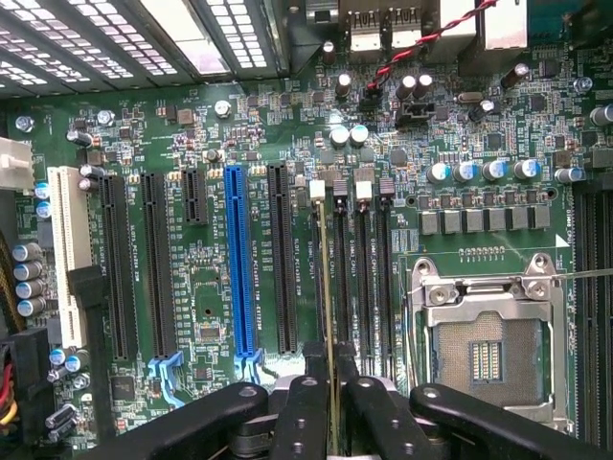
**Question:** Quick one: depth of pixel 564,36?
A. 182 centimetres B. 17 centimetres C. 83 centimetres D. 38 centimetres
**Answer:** B

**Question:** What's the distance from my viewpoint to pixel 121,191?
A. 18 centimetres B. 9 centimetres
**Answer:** A

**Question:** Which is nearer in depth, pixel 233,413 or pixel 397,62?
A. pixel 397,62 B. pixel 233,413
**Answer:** B

